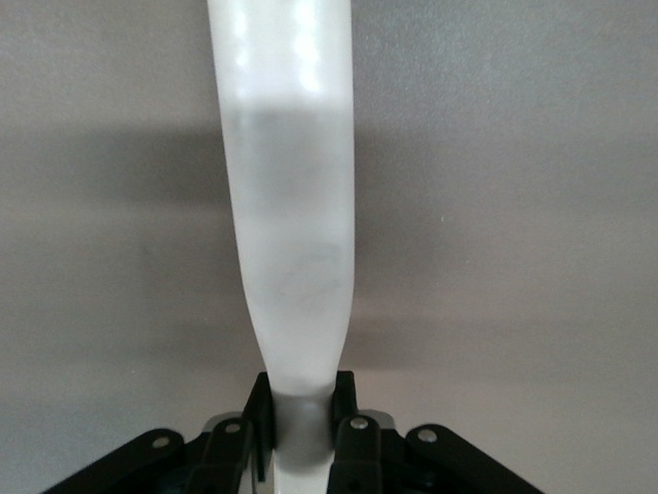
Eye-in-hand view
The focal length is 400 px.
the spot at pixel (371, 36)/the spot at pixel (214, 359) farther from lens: the spot at pixel (214, 359)
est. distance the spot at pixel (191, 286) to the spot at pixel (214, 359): 4.0 centimeters
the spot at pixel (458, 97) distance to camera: 15.2 centimeters
